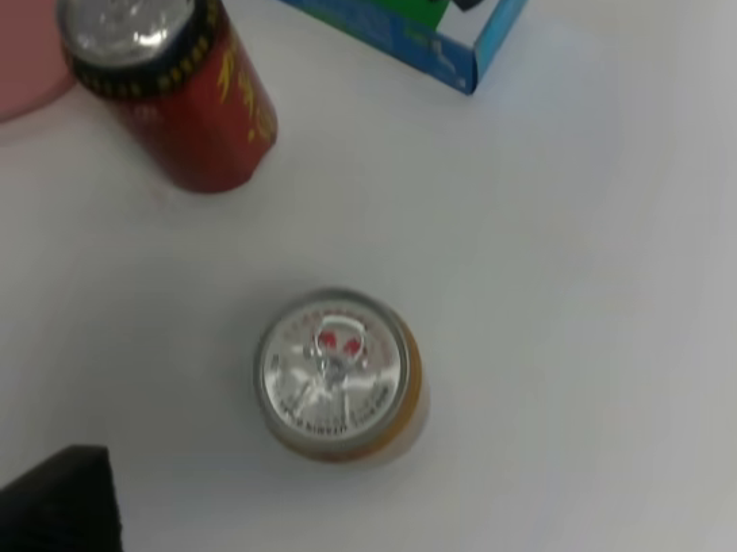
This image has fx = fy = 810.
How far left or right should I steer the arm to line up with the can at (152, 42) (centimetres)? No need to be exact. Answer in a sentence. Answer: The sideways correction needed to align the end effector with the can at (152, 42) is 11 cm left.
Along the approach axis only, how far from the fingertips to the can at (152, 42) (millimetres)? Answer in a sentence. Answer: The gripper's remaining advance to be level with the can at (152, 42) is 225 mm.
